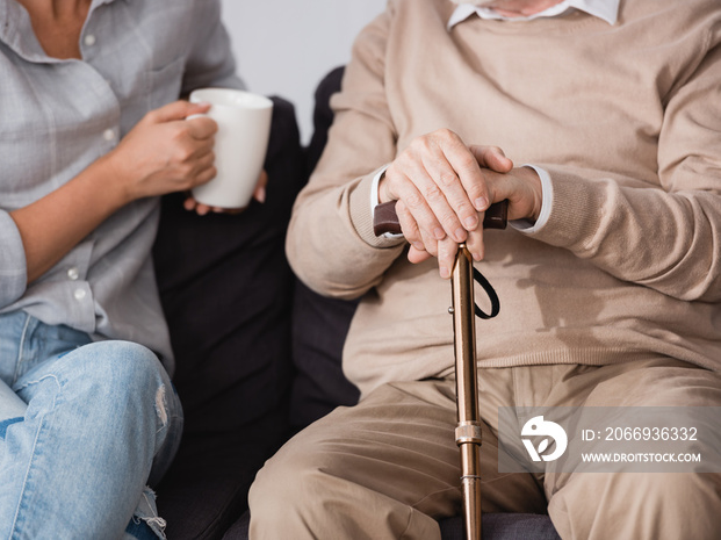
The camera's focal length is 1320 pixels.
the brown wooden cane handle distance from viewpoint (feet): 3.8
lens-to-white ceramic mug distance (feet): 4.3
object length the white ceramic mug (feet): 0.4
